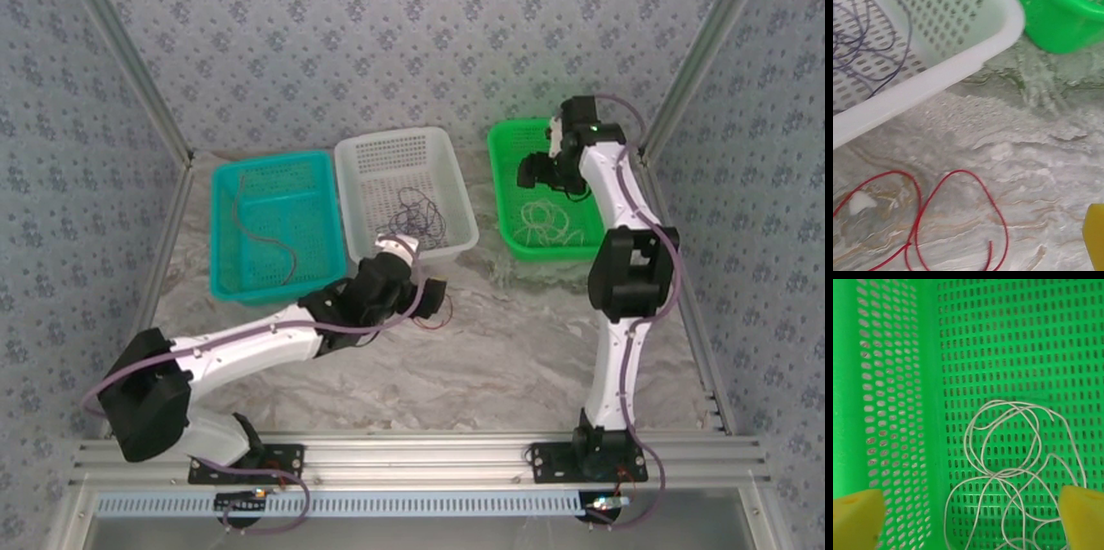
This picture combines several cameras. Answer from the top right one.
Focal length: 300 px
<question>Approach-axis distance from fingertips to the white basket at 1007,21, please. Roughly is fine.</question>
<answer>Approximately 6 inches</answer>
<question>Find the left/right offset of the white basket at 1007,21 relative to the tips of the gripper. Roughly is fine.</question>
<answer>Right: 2 inches</answer>
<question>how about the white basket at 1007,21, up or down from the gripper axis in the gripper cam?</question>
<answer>Up</answer>
